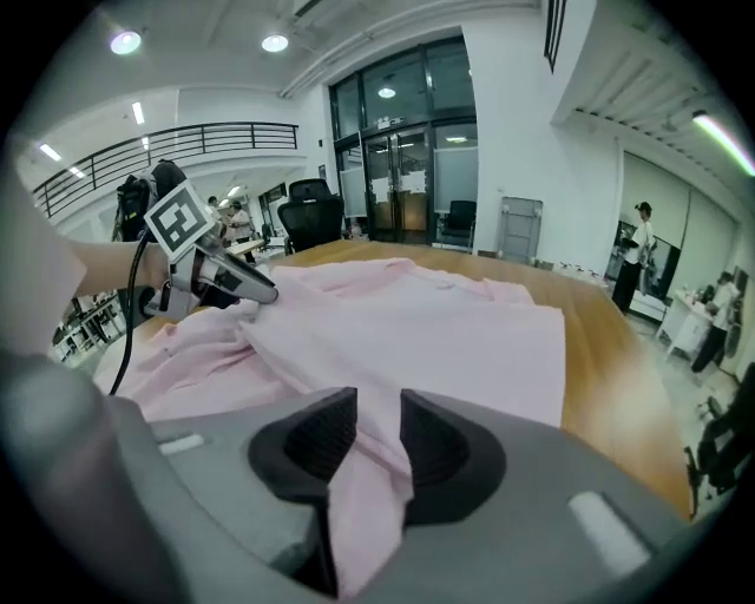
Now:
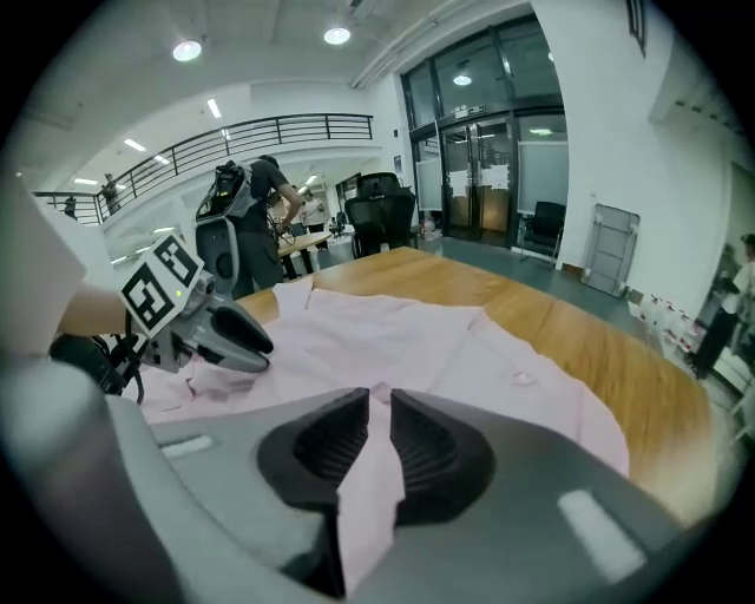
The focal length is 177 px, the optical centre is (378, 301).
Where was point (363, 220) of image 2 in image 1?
[295, 225]
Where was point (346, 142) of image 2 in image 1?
[271, 151]
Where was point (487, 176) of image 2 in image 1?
[407, 182]
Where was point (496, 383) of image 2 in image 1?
[429, 291]
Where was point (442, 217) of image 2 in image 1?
[368, 222]
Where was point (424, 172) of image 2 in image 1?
[347, 181]
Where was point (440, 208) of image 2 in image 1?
[365, 214]
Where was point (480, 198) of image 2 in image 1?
[401, 202]
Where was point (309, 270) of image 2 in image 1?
hidden
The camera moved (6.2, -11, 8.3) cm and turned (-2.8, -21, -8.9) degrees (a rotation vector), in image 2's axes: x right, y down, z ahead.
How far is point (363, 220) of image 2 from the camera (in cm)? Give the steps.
Same point in image 1: (295, 225)
Lens distortion: too large to triangulate
Depth by eye ≈ 126.9 cm
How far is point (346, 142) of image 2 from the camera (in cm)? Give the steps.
Same point in image 1: (271, 151)
Lens distortion: too large to triangulate
Depth by eye ≈ 368.6 cm
